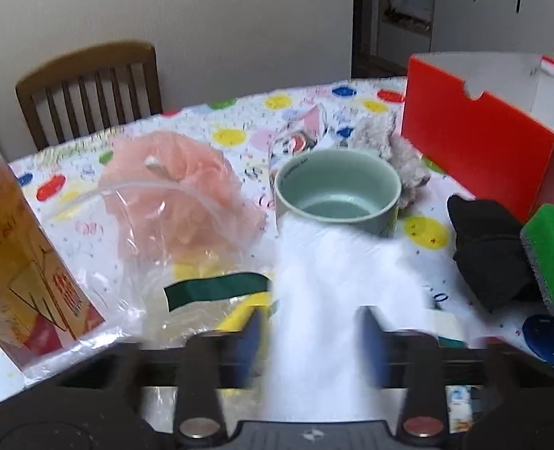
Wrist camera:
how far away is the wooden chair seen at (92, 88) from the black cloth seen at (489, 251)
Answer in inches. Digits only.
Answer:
45.6
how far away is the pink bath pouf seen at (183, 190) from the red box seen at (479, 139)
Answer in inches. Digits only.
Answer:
10.8
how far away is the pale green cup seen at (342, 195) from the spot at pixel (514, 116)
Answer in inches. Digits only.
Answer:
6.7
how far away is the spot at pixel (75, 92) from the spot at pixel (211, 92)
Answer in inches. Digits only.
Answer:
18.0
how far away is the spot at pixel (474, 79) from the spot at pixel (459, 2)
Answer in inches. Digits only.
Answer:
84.9
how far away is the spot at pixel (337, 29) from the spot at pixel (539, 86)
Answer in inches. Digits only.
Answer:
37.0
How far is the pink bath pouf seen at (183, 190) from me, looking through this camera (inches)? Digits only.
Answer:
10.1
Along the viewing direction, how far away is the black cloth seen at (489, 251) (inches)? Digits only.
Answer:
9.0
